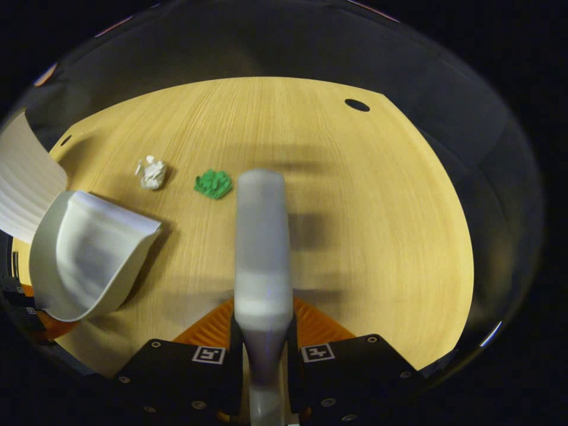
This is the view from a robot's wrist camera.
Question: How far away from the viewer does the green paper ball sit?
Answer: 19.8 cm

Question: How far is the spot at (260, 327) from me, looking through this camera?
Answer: 9.5 cm

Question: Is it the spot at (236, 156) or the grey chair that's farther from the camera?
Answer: Not in view

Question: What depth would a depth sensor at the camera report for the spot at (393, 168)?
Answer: 25.5 cm

